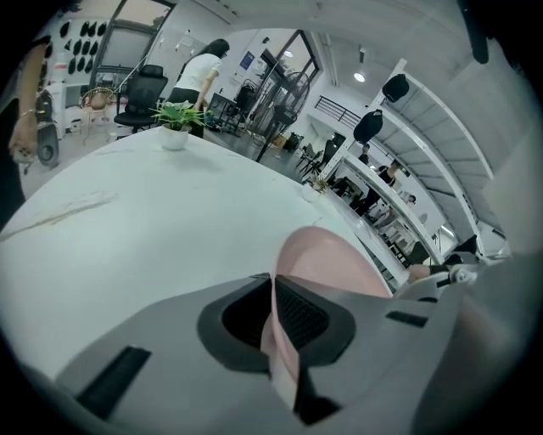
**Question:** Let me know the depth of the point at (326, 161).
**Answer:** 197.7 cm

**Question:** Depth-wise, which is further back, the point at (346, 148) or the point at (331, 244)?
**Answer:** The point at (346, 148)

**Question:** Say the depth of the point at (228, 121).
**Answer:** 270.6 cm

**Question:** So how far away from us is the point at (230, 236) in this picture?
**Answer:** 14.5 cm

**Question:** distance the point at (158, 154) and the point at (230, 236)
**Answer:** 21.2 cm

